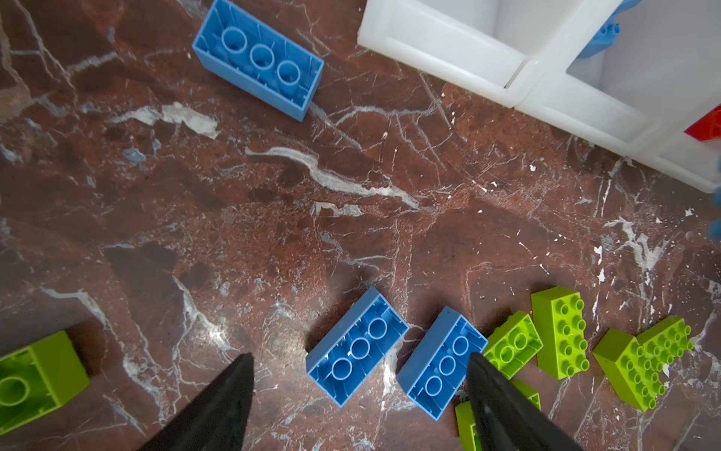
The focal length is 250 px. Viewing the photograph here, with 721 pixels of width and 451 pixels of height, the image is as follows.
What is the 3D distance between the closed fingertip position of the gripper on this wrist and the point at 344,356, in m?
0.074

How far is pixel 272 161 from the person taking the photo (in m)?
0.168

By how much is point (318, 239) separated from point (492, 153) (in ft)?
0.518

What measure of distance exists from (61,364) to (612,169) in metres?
0.435

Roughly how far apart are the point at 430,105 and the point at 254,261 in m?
0.167

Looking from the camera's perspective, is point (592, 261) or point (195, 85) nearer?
point (195, 85)

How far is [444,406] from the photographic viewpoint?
0.177 metres

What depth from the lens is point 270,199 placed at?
0.551ft

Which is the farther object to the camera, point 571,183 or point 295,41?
point 571,183

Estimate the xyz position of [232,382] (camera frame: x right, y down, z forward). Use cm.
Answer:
(-4.0, 4.6, 7.9)

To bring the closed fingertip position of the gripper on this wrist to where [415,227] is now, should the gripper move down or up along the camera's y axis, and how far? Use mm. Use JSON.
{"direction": "up", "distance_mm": 49}

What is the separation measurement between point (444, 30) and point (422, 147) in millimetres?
69

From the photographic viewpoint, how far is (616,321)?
0.824 feet

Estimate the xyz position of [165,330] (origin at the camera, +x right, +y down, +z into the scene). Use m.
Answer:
(-0.119, 0.060, 0.154)

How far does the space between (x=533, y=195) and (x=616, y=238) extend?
0.364 ft

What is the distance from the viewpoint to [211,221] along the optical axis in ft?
0.523

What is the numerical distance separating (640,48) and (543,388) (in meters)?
0.286

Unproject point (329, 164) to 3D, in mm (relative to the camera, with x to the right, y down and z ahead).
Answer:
(-21, -39, 177)

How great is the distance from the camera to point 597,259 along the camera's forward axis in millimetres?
243

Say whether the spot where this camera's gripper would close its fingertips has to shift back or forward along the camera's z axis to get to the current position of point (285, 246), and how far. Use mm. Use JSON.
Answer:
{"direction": "forward", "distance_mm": 77}

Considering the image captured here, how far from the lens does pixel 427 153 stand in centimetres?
19.6

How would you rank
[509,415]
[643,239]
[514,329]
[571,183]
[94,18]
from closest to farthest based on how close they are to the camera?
[509,415]
[94,18]
[514,329]
[571,183]
[643,239]

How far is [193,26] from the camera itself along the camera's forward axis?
156mm

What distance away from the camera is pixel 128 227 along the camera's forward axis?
0.487 ft

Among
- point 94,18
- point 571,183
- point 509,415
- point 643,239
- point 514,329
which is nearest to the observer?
point 509,415

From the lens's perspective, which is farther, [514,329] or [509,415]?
[514,329]

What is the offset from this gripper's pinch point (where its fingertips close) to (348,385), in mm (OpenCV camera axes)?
(-6, 46, 69)
